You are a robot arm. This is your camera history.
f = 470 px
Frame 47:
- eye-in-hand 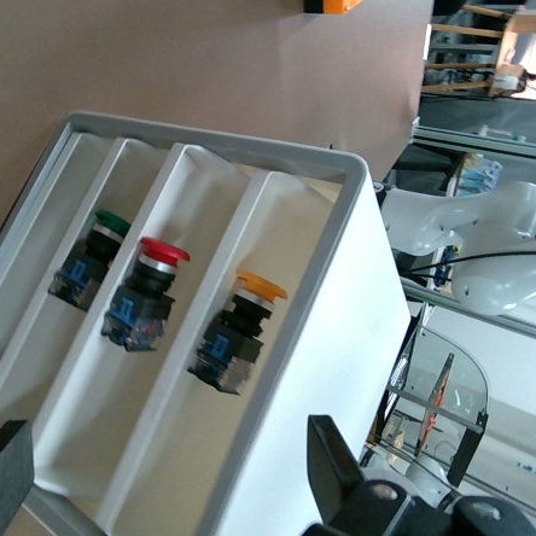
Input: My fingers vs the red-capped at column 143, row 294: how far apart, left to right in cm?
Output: left 3.0 cm
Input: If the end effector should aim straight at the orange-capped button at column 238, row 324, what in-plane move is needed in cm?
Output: right 3.4 cm / up 0.2 cm
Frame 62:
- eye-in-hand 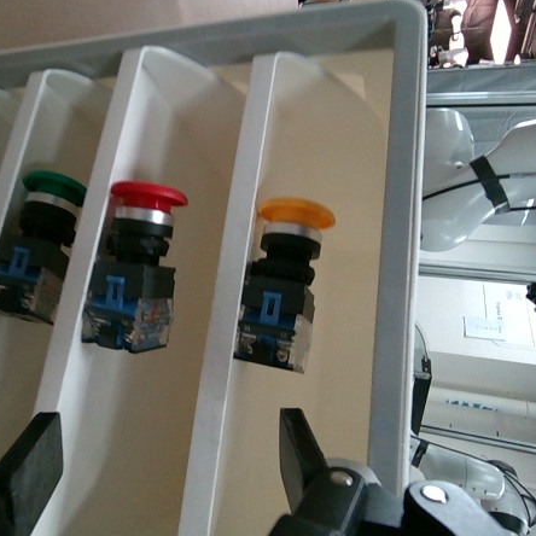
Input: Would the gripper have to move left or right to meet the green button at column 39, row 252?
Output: left
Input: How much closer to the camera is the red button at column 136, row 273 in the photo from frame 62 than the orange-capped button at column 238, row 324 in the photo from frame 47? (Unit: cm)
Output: 10.2 cm
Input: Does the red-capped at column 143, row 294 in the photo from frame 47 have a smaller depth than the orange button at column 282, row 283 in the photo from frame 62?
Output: no
